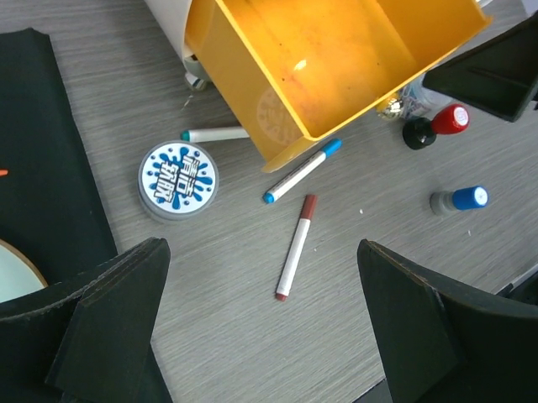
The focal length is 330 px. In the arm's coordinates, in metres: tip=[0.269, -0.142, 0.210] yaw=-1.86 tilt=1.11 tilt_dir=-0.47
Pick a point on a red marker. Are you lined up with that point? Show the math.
Red marker: at (288, 273)
Where the gripper would land if lowered vertically: (197, 258)
Offset right in the picture ≈ 0.095 m
Offset up in the picture ≈ -0.014 m
Picture right, in the arm's axes = (cos(yaw), sin(yaw)) = (cos(-1.86), sin(-1.86)) = (-0.285, -0.958)
Picture up, in the arm's axes = (-sin(yaw), cos(yaw)) = (0.958, -0.285)
Move = offset right × picture right + offset up × picture up = 0.095 × (-0.285, -0.958) + (-0.014) × (0.958, -0.285) = (-0.040, -0.087) m
Goal = tip + move = (0.269, -0.142) + (-0.040, -0.087) = (0.229, -0.229) m
Distance to move = √((-0.040)² + (-0.087)²) = 0.096 m
Lined up (within 0.02 m)? 0.096 ≥ 0.02, so no
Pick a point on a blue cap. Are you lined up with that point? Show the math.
Blue cap: at (469, 197)
Where the gripper would land if lowered vertically: (197, 258)
Offset right in the picture ≈ 0.316 m
Offset up in the picture ≈ 0.074 m
Picture right, in the arm's axes = (cos(yaw), sin(yaw)) = (cos(-1.86), sin(-1.86)) = (-0.285, -0.958)
Picture up, in the arm's axes = (-sin(yaw), cos(yaw)) = (0.958, -0.285)
Move = offset right × picture right + offset up × picture up = 0.316 × (-0.285, -0.958) + 0.074 × (0.958, -0.285) = (-0.019, -0.324) m
Goal = tip + move = (0.269, -0.142) + (-0.019, -0.324) = (0.250, -0.466) m
Distance to move = √((-0.019)² + (-0.324)²) = 0.325 m
Lined up (within 0.02 m)? 0.325 ≥ 0.02, so no
